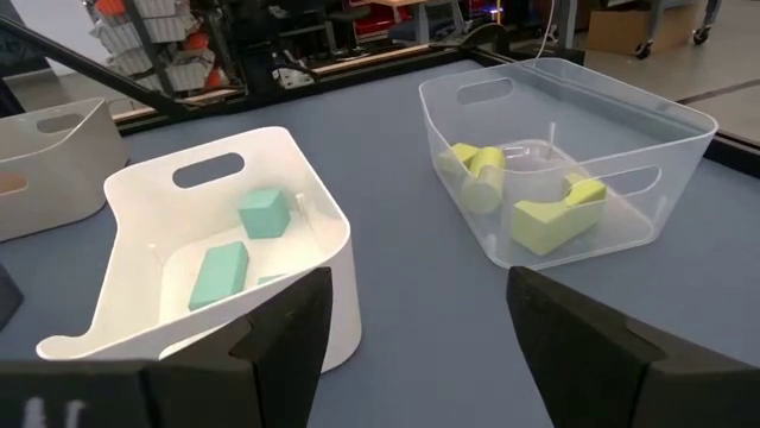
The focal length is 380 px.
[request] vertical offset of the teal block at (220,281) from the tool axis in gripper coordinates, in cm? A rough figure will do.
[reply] The gripper should go 8 cm down.
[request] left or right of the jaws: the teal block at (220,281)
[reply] left
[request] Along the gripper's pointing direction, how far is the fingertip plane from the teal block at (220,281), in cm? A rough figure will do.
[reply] I'd say 13 cm.
